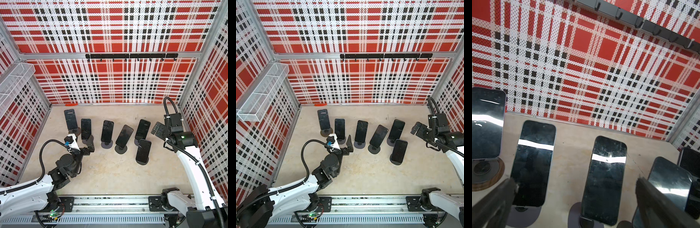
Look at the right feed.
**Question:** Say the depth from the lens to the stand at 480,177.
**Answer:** The depth is 27.1 centimeters.

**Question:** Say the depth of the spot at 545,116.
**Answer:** The depth is 64.5 centimeters.

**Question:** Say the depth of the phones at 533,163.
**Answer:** The depth is 23.9 centimeters.

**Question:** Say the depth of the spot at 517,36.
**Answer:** The depth is 45.4 centimeters.

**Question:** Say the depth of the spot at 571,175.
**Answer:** The depth is 37.5 centimeters.

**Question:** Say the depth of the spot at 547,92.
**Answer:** The depth is 59.0 centimeters.

